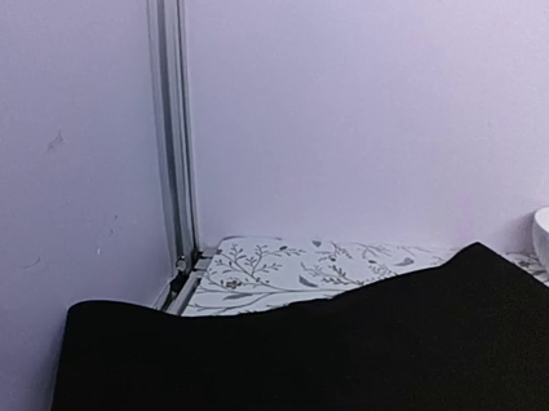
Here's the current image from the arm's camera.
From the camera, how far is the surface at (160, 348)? Around 32.0 cm.
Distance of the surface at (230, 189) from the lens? Around 51.8 cm.
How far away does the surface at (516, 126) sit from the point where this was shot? Around 43.9 cm.
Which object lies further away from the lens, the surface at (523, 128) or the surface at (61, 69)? The surface at (523, 128).
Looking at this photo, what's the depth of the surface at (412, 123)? Around 45.9 cm.
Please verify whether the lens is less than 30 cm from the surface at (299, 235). No.
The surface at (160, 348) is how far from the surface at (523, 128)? Around 43.5 cm.
